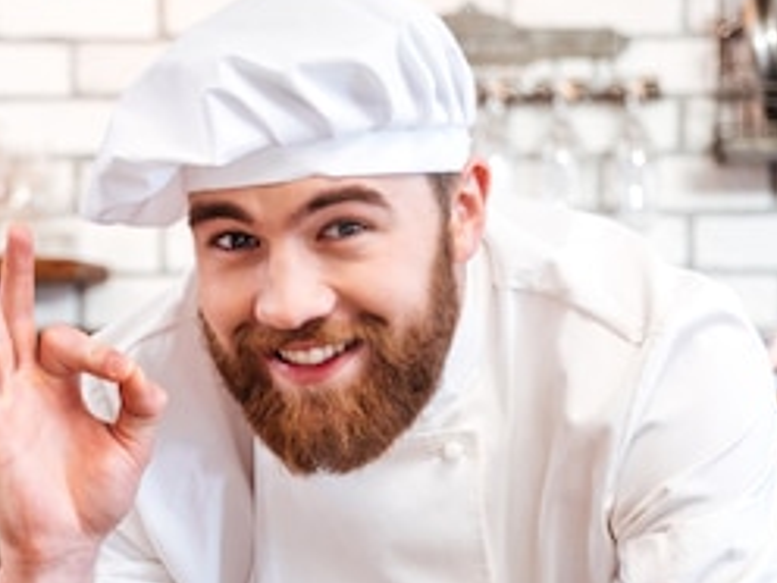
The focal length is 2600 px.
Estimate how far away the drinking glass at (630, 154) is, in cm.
435.5
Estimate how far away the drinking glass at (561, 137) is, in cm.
433.2
